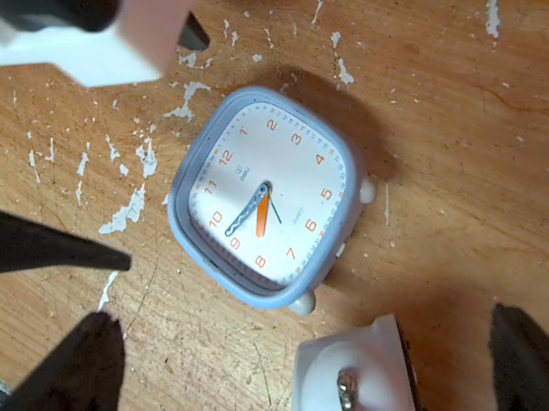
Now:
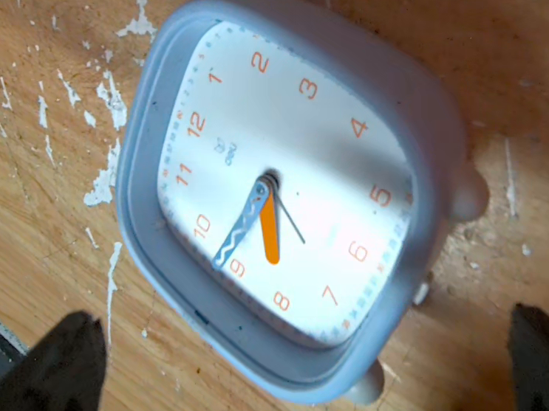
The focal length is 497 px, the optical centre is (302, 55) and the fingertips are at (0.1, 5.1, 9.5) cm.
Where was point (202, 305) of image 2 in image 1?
[215, 258]
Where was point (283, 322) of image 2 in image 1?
[259, 274]
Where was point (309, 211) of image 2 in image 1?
[286, 204]
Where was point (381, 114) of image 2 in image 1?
[336, 150]
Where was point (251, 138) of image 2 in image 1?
[258, 165]
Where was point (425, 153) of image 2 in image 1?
[354, 171]
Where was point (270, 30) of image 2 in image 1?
[283, 107]
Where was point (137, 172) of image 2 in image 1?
[187, 179]
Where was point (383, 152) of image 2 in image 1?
[331, 171]
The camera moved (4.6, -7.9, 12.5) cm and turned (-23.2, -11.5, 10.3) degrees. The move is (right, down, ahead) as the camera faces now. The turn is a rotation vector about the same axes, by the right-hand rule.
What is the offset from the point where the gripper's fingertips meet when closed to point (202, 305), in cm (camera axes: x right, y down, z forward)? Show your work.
Match in image 1: (215, 258)
Lens distortion: small
Corrected for the turn = (215, 258) rotated by (23.2, 11.5, -10.3) degrees = (336, 48)
Parallax in y = 48 - 305 = -257 px
Pixels from centre = 48 - 55 = -7 px
Depth = (focal length * move down - pixels from centre * move ahead) / parallax = (497 * (-7.9) - (-7) * 12.5) / (-257) = (-3926.3 - (-87.5)) / (-257) = -3838.8 / (-257) = 14.9 cm
Right of the camera ≈ -3.0 cm
Down from the camera ≈ 7.0 cm
From the fingertips = (right, down, depth) - fingertips = (-3.0, 7.0, 14.9) - (0.1, 5.1, 9.5) = (-3.1, 1.9, 5.4) cm
Is that point where the fingertips would close? no
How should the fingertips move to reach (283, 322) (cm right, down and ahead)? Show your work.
Match in image 1: (259, 274)
Lens distortion: small
Corrected for the turn = (259, 274) rotated by (23.2, 11.5, -10.3) degrees = (379, 56)
Parallax in y = 56 - 322 = -266 px
Pixels from centre = 56 - 55 = 1 px
Depth = (focal length * move down - pixels from centre * move ahead) / parallax = (497 * (-7.9) - 1 * 12.5) / (-266) = (-3926.3 - 12.5) / (-266) = -3938.8 / (-266) = 14.8 cm
Right of the camera ≈ -0.6 cm
Down from the camera ≈ 7.4 cm
From the fingertips = (right, down, depth) - fingertips = (-0.6, 7.4, 14.8) - (0.1, 5.1, 9.5) = (-0.7, 2.3, 5.3) cm
Is that point where the fingertips would close? no
